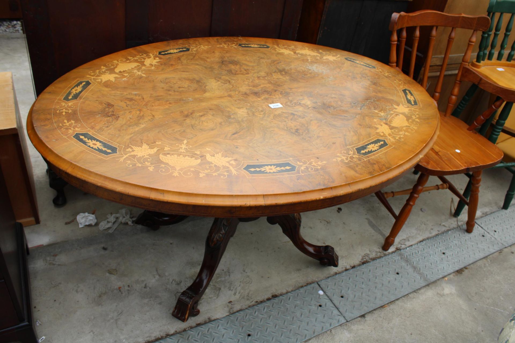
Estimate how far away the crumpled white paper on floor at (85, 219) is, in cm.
206.2
